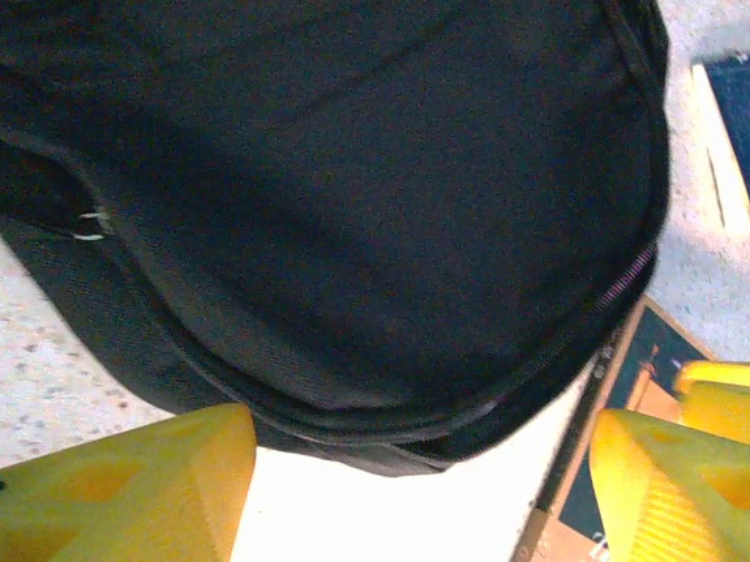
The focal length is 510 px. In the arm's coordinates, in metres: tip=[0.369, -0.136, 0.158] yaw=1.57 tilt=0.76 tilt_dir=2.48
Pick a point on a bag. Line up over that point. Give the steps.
Bag: pixel (337, 158)
Spot straight below the gripper: (306, 381)
Gap right in the picture: about 0.024 m
Gap up in the picture: about 0.083 m
Picture right, in the arm's axes = (cos(yaw), sin(yaw)) = (cos(1.57), sin(1.57)) = (0.001, 1.000)
Picture up, in the arm's axes = (-sin(yaw), cos(yaw)) = (-1.000, 0.001)
Move = gap right * picture right + gap up * picture up = 0.024 * (0.001, 1.000) + 0.083 * (-1.000, 0.001) = (-0.083, 0.024) m
Target = tip + move = (0.369, -0.136) + (-0.083, 0.024) = (0.286, -0.112) m
Distance to move = sqrt((-0.083)^2 + 0.024^2) = 0.086 m
Lined up already (within 0.02 m)? 0.086 >= 0.02, so no
